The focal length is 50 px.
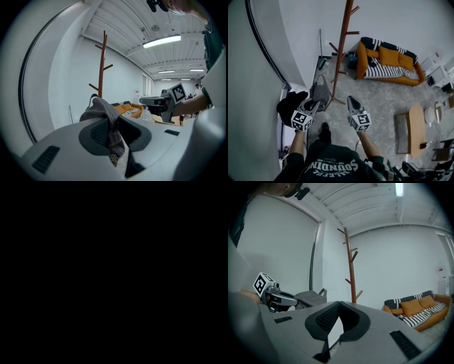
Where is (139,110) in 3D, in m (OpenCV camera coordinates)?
(1.036, 0.780, 1.950)

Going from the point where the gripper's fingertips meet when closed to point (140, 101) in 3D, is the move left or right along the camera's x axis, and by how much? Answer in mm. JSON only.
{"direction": "right", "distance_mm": 119}

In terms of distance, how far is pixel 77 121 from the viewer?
1.140 meters

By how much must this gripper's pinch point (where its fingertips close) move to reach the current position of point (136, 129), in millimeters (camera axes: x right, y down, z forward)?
(26, 4, -46)

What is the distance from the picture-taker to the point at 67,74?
3.136 feet

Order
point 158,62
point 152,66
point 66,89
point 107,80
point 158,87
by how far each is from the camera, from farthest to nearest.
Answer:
point 158,87 → point 152,66 → point 158,62 → point 107,80 → point 66,89

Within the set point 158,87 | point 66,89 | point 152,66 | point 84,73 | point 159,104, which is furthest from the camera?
point 158,87

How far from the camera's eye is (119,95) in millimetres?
2031

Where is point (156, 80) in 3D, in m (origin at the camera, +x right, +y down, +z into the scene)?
(4.267, -0.981, 4.340)

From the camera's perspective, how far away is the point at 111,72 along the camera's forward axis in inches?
68.80

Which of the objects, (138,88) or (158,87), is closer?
(138,88)

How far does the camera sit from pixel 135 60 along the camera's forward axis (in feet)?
8.200

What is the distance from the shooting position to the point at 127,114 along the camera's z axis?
5.170ft

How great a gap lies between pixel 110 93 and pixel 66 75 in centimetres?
134.7

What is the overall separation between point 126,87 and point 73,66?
203.0 centimetres

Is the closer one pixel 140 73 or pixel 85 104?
pixel 85 104

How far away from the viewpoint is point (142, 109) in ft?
6.739

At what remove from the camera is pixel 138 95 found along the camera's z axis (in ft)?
8.844

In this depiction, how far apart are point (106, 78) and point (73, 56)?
1.089 m

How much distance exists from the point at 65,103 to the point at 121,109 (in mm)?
1639

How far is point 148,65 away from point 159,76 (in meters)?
2.360

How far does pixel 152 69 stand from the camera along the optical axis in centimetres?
311.9

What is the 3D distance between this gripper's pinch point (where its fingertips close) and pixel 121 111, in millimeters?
1710

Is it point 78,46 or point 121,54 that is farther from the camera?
point 121,54

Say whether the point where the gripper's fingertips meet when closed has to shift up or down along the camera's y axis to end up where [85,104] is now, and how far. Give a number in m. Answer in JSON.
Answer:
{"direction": "down", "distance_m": 0.308}

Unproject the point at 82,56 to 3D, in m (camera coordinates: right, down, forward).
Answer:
(-0.798, -0.894, 1.130)

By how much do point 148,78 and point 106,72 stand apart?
3.870m
